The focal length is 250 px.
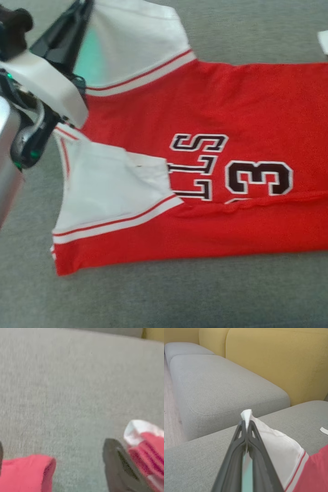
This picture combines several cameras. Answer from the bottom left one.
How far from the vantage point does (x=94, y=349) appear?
26.1cm

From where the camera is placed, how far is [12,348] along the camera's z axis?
0.227 meters

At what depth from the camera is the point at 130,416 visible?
208mm

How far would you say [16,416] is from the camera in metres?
0.177

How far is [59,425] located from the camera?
18.1 centimetres

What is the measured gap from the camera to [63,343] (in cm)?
25.3

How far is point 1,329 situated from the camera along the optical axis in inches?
9.60

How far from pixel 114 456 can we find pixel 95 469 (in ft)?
0.242

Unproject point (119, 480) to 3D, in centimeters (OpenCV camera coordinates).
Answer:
(1.3, 2.4, 8.7)

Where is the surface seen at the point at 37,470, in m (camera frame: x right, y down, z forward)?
(-0.024, 0.033, 0.133)

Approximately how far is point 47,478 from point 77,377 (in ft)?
0.351

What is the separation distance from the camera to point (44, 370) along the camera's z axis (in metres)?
0.218

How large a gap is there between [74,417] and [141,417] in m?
0.057

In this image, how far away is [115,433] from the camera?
0.191m

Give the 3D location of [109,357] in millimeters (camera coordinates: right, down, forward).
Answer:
(26, -51, 257)
